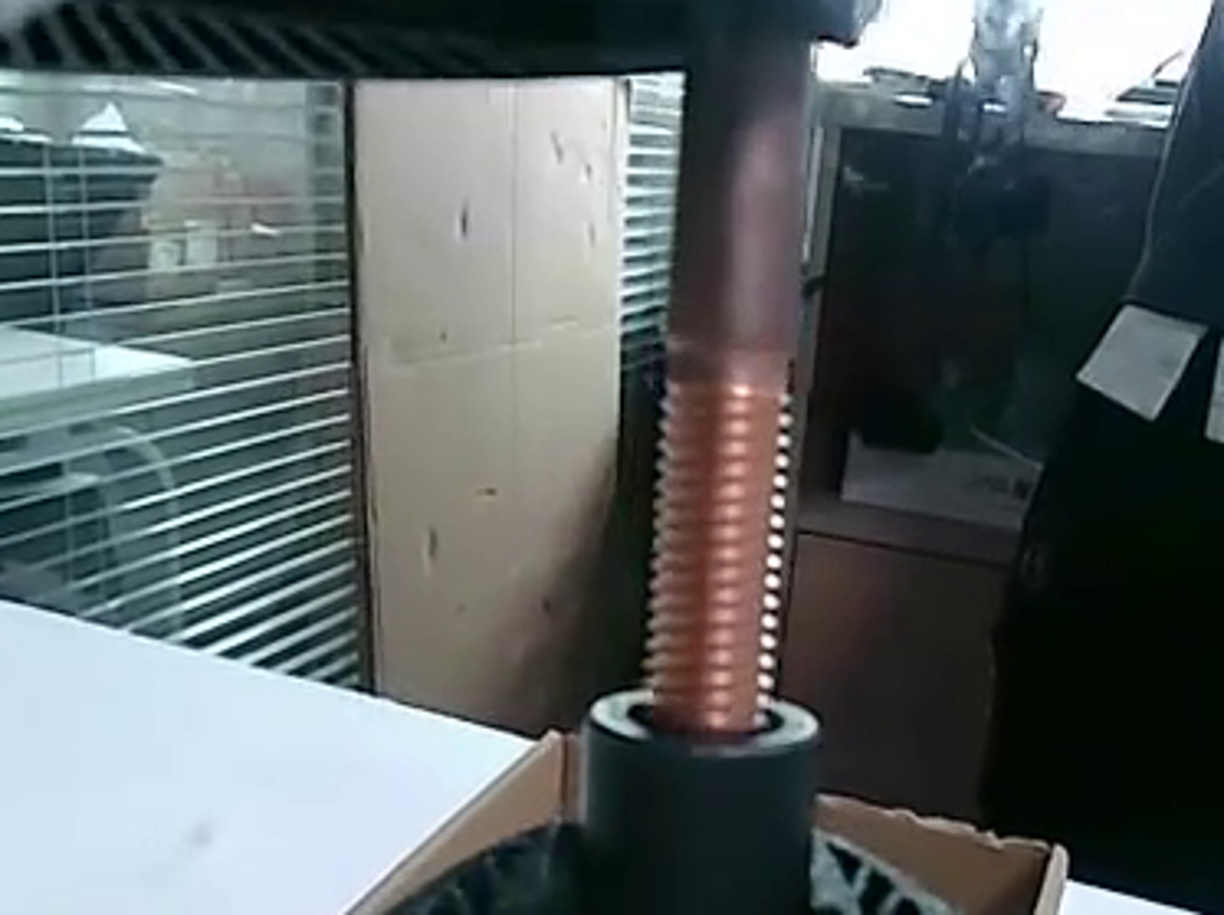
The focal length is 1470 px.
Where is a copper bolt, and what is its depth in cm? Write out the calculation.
Position in the image: (746, 93)
Opposite edges: (705, 732), (752, 38)
Apparent span = √((752 - 705)² + (732 - 38)²) = 696 px
Actual span ≈ 5.7 cm
Depth = focal length · actual span / apparent span = 1470 · 5.7 / 696 = 12.0 cm
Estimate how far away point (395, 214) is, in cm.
110.3
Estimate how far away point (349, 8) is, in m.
0.124
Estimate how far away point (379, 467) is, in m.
1.140
